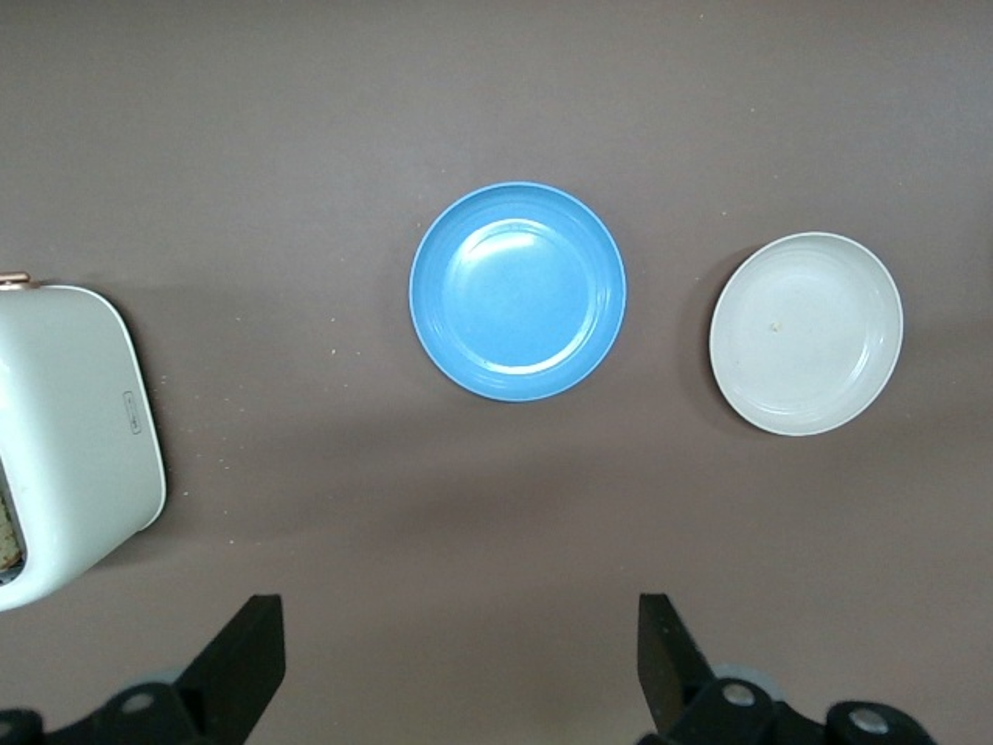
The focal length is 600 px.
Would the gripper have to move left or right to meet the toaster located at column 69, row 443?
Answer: left
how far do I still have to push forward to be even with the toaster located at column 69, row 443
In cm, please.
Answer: about 26 cm
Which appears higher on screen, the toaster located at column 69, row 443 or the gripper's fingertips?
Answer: the toaster located at column 69, row 443
